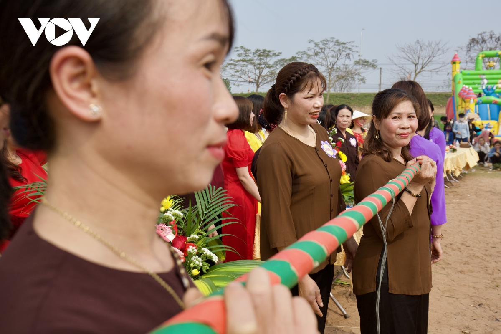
Range to the gold necklace at column 123, row 253 (millimetres)? A rough figure will do.
I'd say 534 mm.

